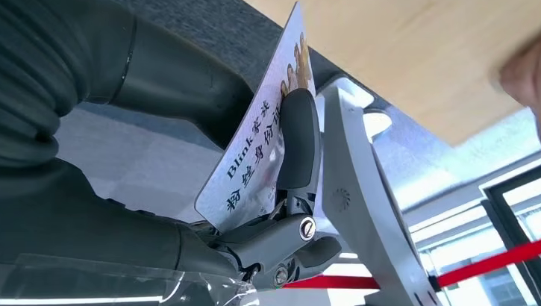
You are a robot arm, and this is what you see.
Quick sanity check: the point at (513, 236) more than 400 cm out from the camera?
Answer: no
More than 300 cm between the camera and the point at (101, 125)?
Answer: no
How far is the point at (419, 137) from me, looking through this camera?
Answer: 203 cm
ok so the point at (377, 208) and the point at (331, 72), which one is further away from the camera in this shot
Answer: the point at (331, 72)
Can you measure the point at (331, 72) to the point at (513, 236)?
Answer: 268 cm
